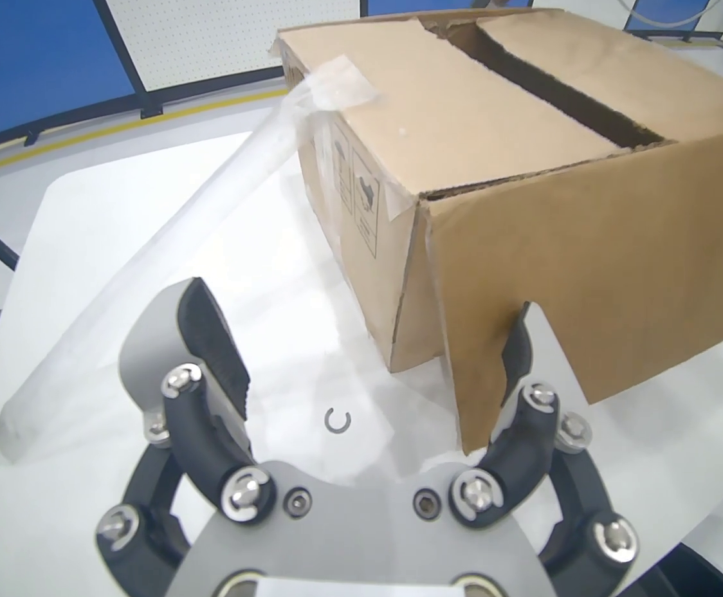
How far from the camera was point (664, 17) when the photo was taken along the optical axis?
2679mm

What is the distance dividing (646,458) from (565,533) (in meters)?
0.213

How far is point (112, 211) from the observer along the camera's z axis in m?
0.354

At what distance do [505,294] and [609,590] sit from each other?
9.3 cm

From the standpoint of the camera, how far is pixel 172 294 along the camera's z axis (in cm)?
9.3

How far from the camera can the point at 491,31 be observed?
25.4 cm

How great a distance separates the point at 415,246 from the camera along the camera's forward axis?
0.129 meters

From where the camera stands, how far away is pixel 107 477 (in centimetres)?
20.0

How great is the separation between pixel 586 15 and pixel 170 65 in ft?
12.070

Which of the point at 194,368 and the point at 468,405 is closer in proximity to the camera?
the point at 194,368

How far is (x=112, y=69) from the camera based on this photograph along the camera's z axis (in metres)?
1.659

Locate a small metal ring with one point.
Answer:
[335,421]

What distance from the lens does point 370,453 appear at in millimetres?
209

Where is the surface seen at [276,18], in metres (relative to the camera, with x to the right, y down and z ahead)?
(-0.550, -1.801, 1.832)

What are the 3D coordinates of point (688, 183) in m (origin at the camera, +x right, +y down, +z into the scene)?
(0.149, -0.052, 0.126)

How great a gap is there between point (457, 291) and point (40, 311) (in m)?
0.377

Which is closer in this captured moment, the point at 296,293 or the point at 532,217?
the point at 532,217
